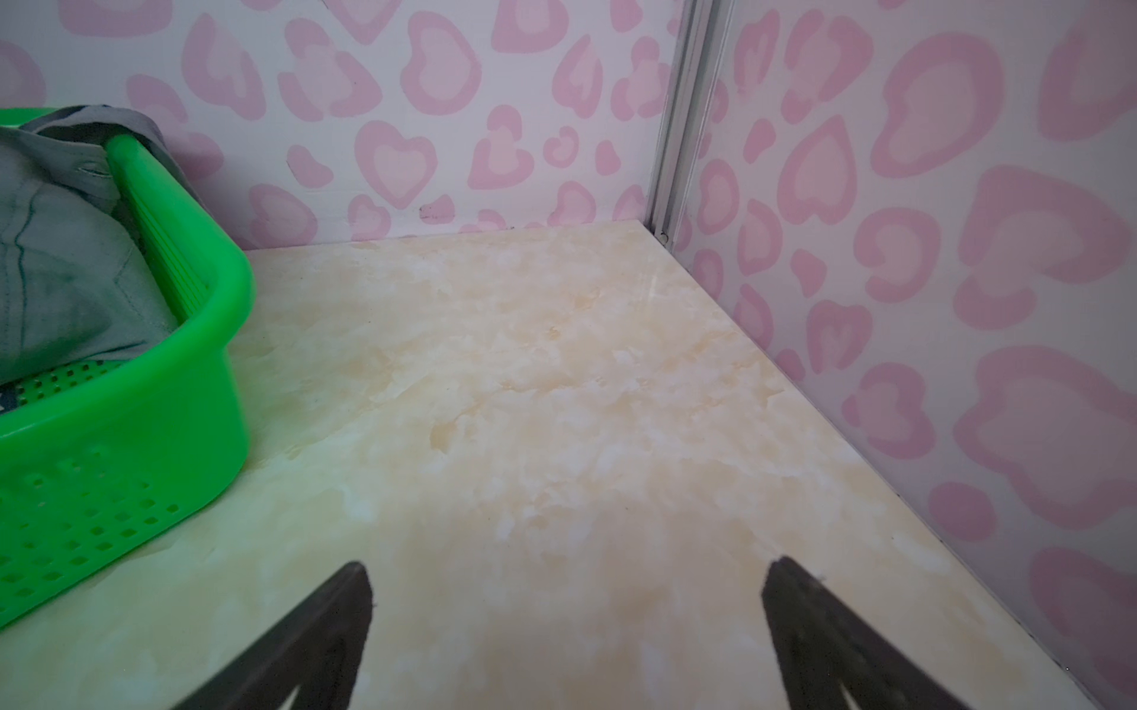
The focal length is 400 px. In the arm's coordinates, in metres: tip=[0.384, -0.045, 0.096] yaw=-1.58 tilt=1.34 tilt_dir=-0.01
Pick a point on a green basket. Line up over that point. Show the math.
Green basket: pixel (124, 445)
Spot straight below the gripper: (551, 686)
Error right in the picture ≈ -0.159 m
Error up in the picture ≈ 0.053 m
Picture right, in the arm's axes = (cos(yaw), sin(yaw)) = (cos(-1.58), sin(-1.58)) = (-0.009, -1.000)
Picture up, in the arm's axes = (-sin(yaw), cos(yaw)) = (1.000, -0.009)
Move = error right × picture right + error up × picture up = -0.159 × (-0.009, -1.000) + 0.053 × (1.000, -0.009) = (0.054, 0.159) m
New position = tip + move = (0.384, -0.045) + (0.054, 0.159) = (0.438, 0.114) m
Distance to move = √(0.054² + 0.159²) = 0.168 m
Lined up before the move (within 0.02 m)? 0.168 ≥ 0.02, so no
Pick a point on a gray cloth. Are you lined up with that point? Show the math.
Gray cloth: pixel (96, 299)
Spot straight below the gripper: (551, 686)
Error right in the picture ≈ -0.262 m
Error up in the picture ≈ 0.153 m
Picture right, in the arm's axes = (cos(yaw), sin(yaw)) = (cos(-1.58), sin(-1.58)) = (-0.009, -1.000)
Picture up, in the arm's axes = (-sin(yaw), cos(yaw)) = (1.000, -0.009)
Move = error right × picture right + error up × picture up = -0.262 × (-0.009, -1.000) + 0.153 × (1.000, -0.009) = (0.155, 0.261) m
New position = tip + move = (0.384, -0.045) + (0.155, 0.261) = (0.539, 0.216) m
Distance to move = √(0.155² + 0.261²) = 0.304 m
Lined up (within 0.02 m)? 0.304 ≥ 0.02, so no
